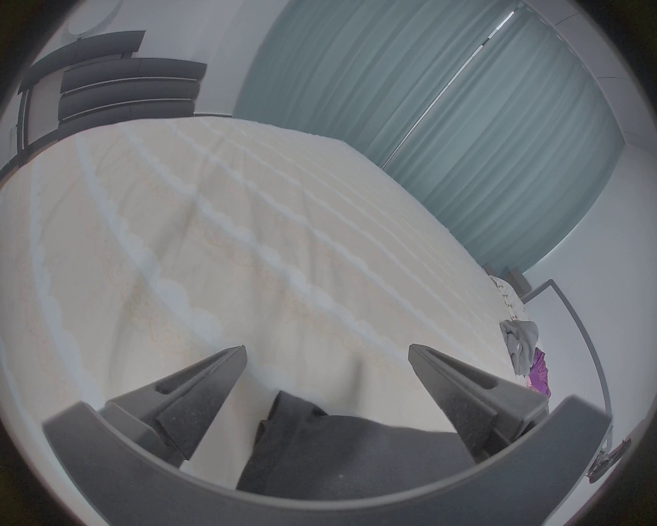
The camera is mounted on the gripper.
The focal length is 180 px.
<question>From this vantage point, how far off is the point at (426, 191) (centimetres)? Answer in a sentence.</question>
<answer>In this image, the depth of the point at (426, 191) is roughly 122.6 cm.</answer>
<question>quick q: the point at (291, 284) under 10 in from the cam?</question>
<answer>yep</answer>
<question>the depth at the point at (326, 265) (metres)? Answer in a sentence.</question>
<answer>Seen from the camera, the point at (326, 265) lies at a depth of 0.184 m.</answer>
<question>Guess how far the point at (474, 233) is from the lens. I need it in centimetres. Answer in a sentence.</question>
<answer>Relative to the camera, the point at (474, 233) sits at a depth of 122.8 cm.</answer>
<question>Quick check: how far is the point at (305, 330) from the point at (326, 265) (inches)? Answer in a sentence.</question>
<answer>The direct distance between the point at (305, 330) and the point at (326, 265) works out to 3.0 in.</answer>
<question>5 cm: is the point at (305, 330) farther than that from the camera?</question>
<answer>yep</answer>
